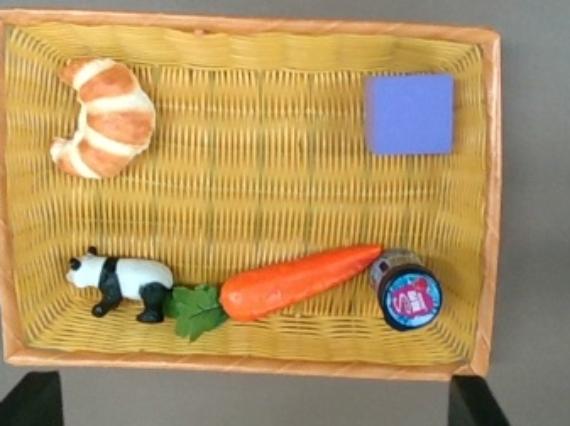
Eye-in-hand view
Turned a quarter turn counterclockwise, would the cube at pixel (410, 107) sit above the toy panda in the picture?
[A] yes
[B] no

[A]

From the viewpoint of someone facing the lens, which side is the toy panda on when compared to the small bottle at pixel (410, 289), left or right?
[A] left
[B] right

[B]

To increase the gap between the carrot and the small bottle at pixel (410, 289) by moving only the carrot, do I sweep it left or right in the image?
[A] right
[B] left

[B]

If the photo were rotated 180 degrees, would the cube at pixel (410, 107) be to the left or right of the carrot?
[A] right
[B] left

[B]

